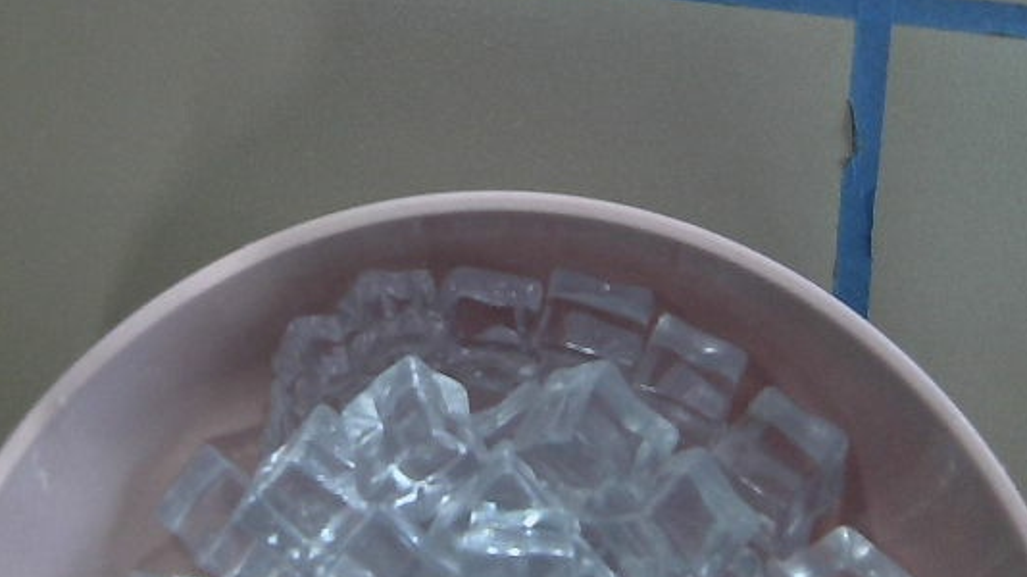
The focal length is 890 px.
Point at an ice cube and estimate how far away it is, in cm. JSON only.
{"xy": [781, 454], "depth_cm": 19.1}
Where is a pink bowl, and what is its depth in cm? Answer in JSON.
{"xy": [47, 541], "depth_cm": 17.5}
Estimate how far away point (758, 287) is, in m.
0.16
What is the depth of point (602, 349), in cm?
19.7
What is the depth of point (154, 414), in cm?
18.7
